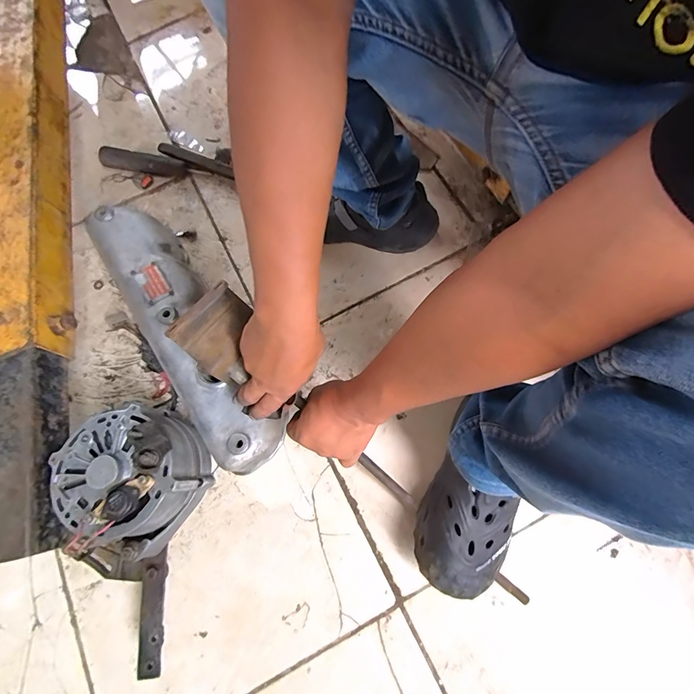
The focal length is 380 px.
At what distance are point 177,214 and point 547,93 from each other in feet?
1.994

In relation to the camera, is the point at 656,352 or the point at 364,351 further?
the point at 364,351

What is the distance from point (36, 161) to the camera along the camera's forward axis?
0.529m

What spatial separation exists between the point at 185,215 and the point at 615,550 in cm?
83.6

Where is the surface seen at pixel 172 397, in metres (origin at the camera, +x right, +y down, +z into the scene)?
(-0.270, 0.078, 0.587)

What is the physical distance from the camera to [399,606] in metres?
0.487

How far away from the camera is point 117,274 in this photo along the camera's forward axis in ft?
1.839

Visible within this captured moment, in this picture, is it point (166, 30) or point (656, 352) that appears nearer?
point (656, 352)

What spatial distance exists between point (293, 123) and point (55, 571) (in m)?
0.637

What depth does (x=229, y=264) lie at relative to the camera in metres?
0.656

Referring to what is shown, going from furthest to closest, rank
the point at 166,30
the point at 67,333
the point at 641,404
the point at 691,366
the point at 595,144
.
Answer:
the point at 166,30, the point at 67,333, the point at 595,144, the point at 641,404, the point at 691,366

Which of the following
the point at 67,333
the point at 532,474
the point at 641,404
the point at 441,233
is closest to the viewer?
the point at 641,404

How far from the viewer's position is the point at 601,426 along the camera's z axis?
0.741 ft

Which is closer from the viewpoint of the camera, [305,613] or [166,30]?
[305,613]

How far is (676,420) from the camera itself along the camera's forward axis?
0.166 metres

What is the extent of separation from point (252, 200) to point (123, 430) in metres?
0.313

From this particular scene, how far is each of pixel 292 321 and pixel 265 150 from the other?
129 millimetres

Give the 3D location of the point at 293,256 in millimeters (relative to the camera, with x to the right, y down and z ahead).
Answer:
(-41, -69, 290)

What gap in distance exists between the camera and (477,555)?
17.18 inches

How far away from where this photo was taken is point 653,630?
1.508 ft

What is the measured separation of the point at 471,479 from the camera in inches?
17.36

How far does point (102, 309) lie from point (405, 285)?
512 mm

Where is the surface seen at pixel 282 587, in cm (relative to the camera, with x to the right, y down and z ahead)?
(-8.5, 31.8, 50.0)
